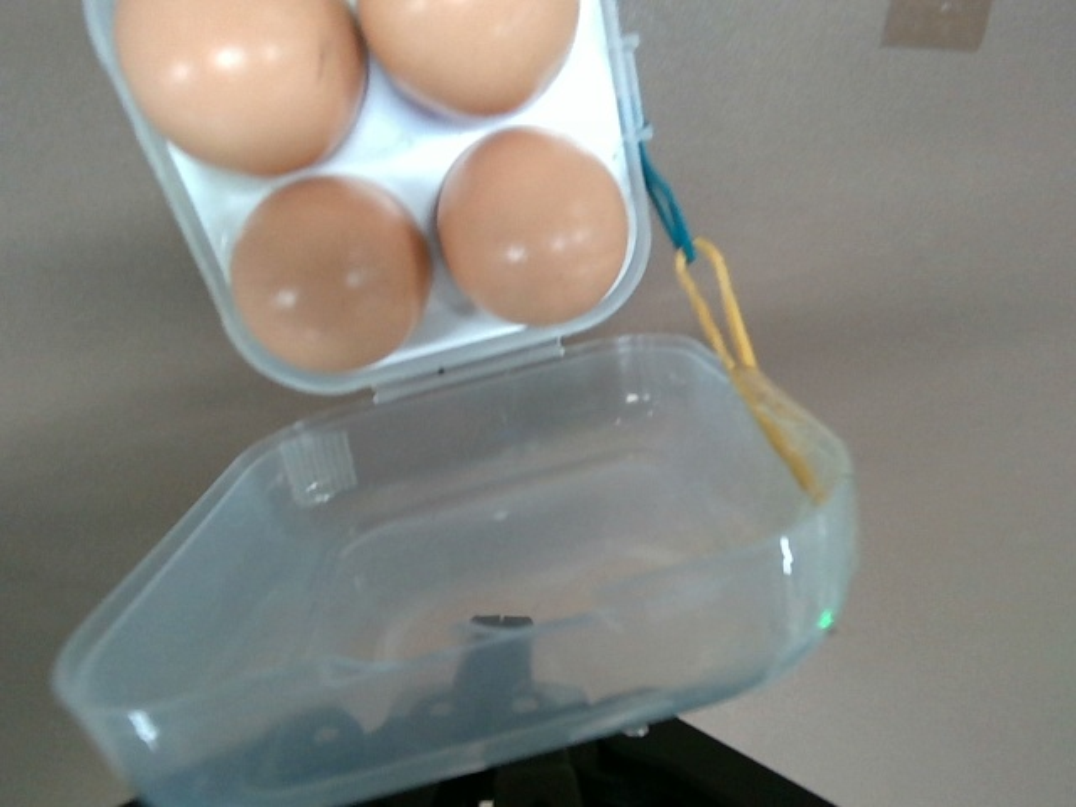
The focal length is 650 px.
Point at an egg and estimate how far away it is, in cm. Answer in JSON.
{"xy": [253, 84], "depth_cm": 11.8}
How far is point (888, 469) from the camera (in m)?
0.239
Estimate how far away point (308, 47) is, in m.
0.119
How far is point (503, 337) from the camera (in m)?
0.161
